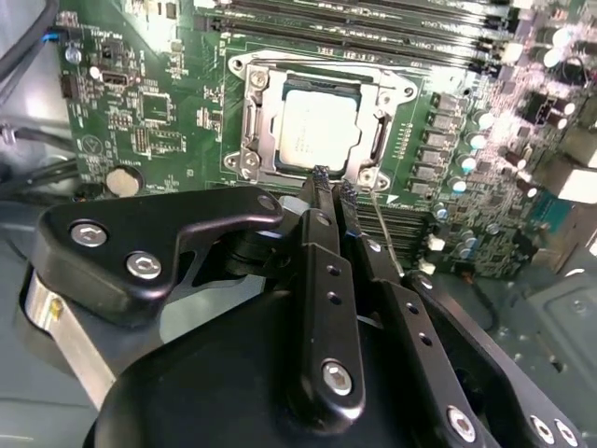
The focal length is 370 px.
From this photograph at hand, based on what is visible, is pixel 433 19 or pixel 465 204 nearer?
pixel 433 19

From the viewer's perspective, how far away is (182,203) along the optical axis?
9.4 cm

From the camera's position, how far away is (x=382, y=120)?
209mm

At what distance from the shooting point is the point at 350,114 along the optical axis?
20.1 centimetres

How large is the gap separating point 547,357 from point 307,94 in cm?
18.7

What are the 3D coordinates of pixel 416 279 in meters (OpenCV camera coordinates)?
(0.037, 0.018, 0.116)

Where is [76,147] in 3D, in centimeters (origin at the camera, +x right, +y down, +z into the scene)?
(-13.4, -4.6, 22.3)

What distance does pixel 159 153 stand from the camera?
22.4 cm

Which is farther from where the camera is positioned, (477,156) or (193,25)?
(477,156)

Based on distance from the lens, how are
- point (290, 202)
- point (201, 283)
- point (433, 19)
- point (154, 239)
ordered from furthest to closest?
point (433, 19)
point (290, 202)
point (201, 283)
point (154, 239)

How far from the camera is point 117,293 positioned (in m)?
0.07

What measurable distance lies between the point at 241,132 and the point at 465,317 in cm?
15.8

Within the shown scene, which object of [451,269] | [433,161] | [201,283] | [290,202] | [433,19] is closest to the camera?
[201,283]

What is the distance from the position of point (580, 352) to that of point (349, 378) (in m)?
0.18

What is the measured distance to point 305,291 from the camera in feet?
0.27

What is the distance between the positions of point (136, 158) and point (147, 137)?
0.053 feet

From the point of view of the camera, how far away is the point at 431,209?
23.9 cm

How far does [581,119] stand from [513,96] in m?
0.04

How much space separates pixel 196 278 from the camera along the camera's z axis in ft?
0.33

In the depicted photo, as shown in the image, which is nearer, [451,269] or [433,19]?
[433,19]

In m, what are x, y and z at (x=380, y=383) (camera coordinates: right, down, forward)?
(0.017, 0.033, 0.075)

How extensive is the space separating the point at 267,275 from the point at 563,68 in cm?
19.2

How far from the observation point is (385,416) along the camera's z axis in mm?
68
